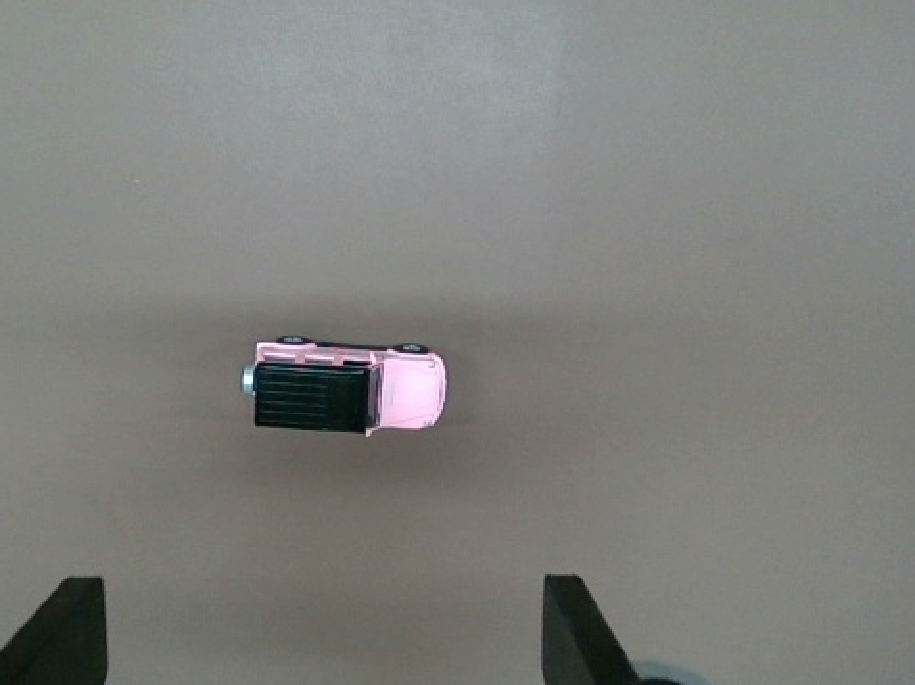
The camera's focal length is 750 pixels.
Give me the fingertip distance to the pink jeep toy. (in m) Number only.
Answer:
0.292
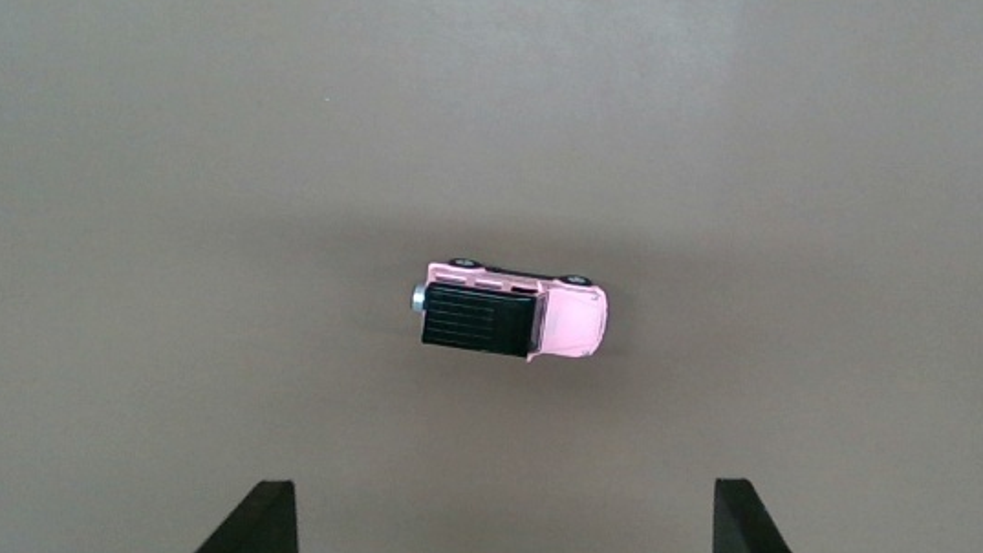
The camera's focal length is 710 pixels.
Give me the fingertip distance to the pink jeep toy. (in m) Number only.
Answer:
0.293
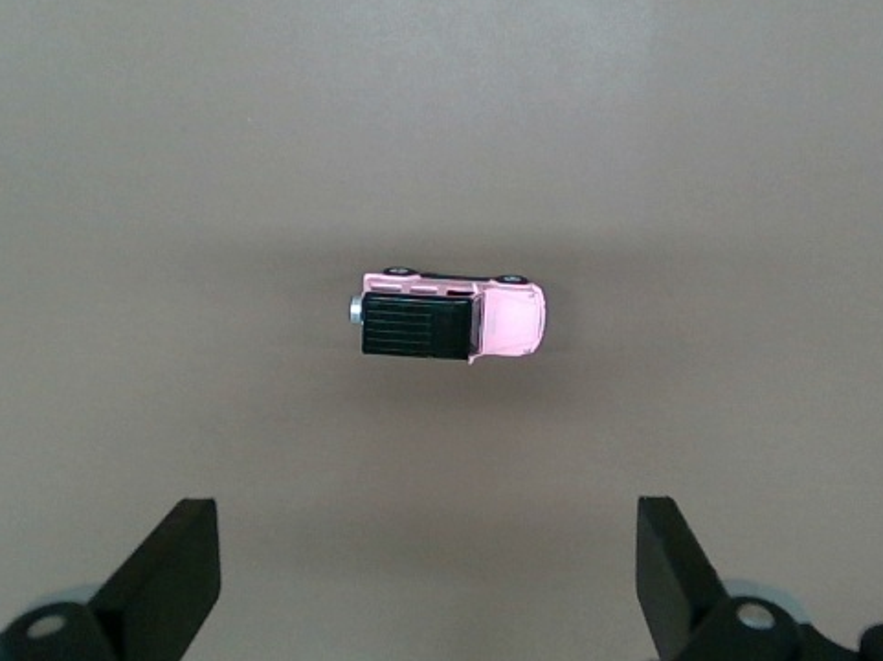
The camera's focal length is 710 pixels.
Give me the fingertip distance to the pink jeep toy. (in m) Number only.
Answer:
0.292
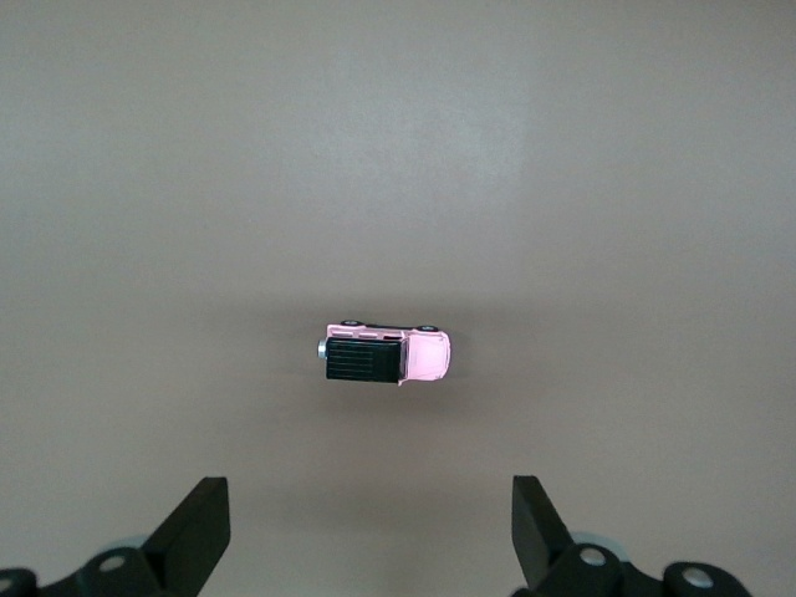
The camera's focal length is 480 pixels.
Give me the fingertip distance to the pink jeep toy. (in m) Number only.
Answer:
0.292
